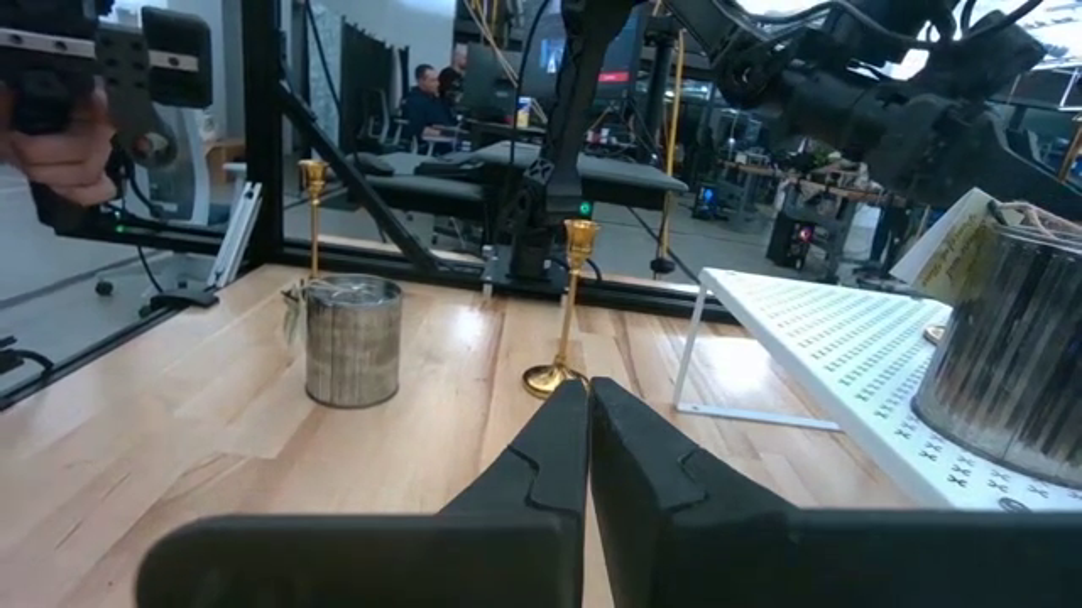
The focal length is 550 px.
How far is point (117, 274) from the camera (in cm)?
66.9
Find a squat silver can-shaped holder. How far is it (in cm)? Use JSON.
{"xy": [350, 301], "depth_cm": 42.5}
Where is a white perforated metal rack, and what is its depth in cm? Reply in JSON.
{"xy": [842, 335], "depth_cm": 36.0}
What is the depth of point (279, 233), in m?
0.748
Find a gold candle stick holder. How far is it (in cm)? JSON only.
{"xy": [543, 377], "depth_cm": 52.8}
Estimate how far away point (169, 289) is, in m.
0.611
